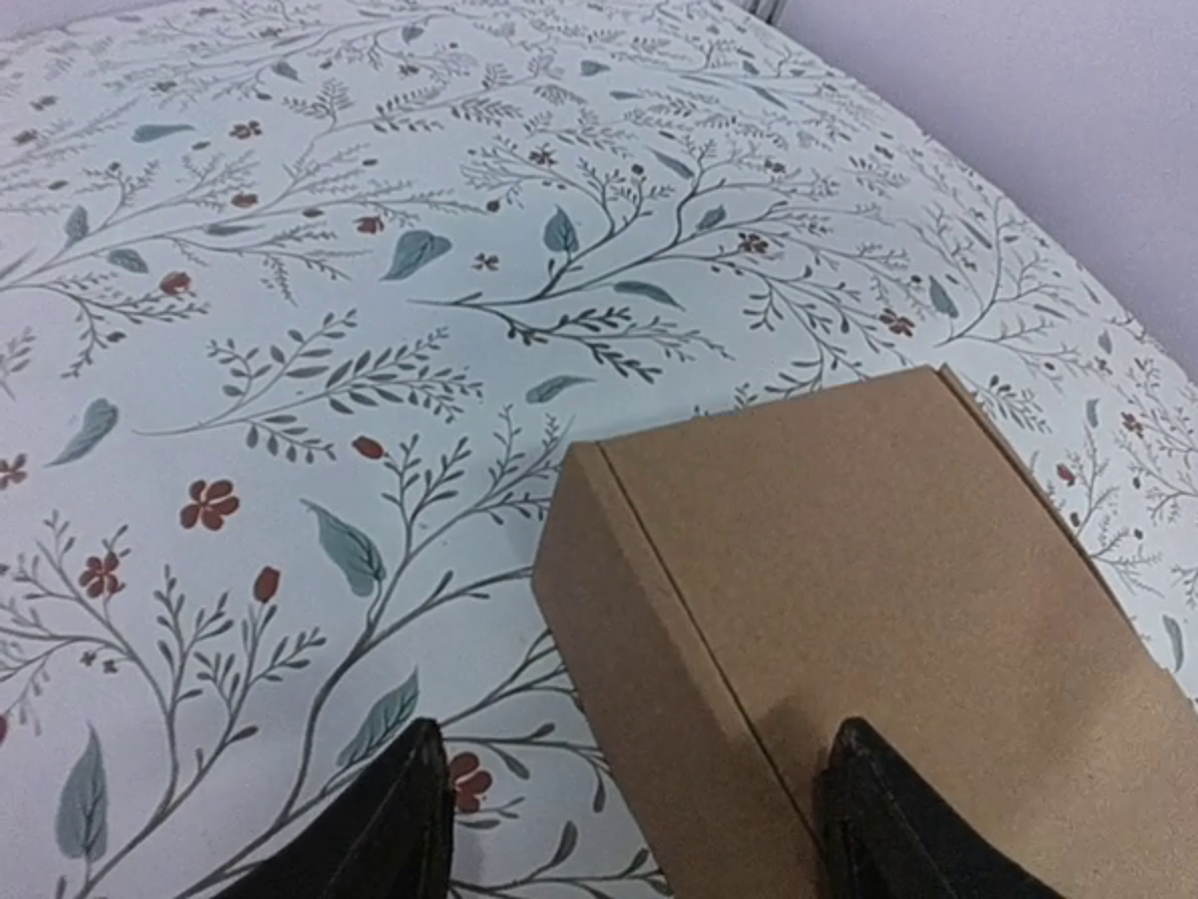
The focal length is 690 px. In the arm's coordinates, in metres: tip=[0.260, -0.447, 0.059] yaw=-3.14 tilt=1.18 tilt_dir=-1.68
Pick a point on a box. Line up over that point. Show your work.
Box: pixel (760, 576)
Going straight down, the gripper lands at: (566, 809)
Offset right in the image ≈ 0.023 m
Offset up in the image ≈ 0.035 m
Image right, in the arm's axes = (cos(yaw), sin(yaw)) = (cos(-3.14), sin(-3.14)) = (-1.000, -0.002)
Image up, in the arm's axes = (-sin(yaw), cos(yaw)) = (0.002, -1.000)
Move = offset right · image right + offset up · image up = 0.023 · (-1.000, -0.002) + 0.035 · (0.002, -1.000) = (-0.023, -0.035) m
Goal = tip + move = (0.260, -0.447) + (-0.023, -0.035) = (0.237, -0.482) m
Distance to move = √((-0.023)² + (-0.035)²) = 0.042 m
Already lined up (within 0.02 m)? 0.042 ≥ 0.02, so no
